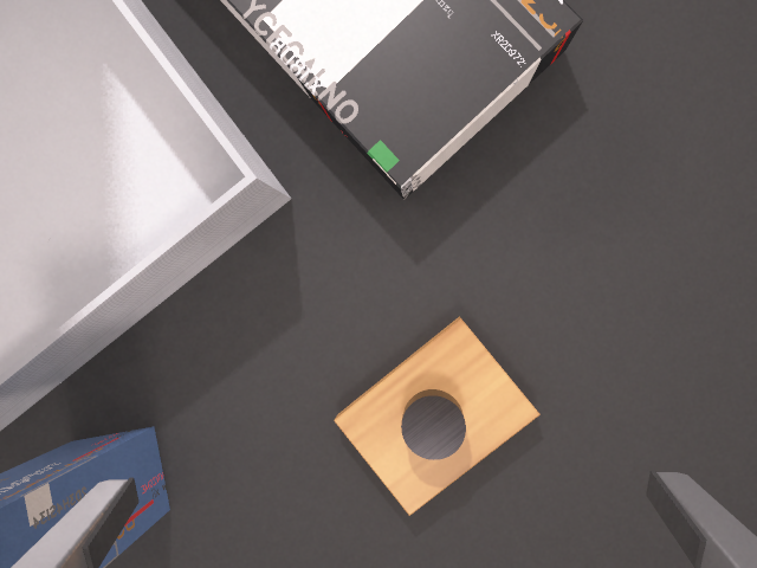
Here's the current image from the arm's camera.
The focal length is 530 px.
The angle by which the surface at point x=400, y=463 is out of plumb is 90°.
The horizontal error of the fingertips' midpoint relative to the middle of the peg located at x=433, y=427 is 13 millimeters.
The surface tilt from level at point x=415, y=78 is 0°.
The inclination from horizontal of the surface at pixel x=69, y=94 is 0°.
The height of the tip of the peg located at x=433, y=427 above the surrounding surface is 11 millimeters.
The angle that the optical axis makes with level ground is 85°.
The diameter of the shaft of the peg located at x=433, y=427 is 23 millimeters.
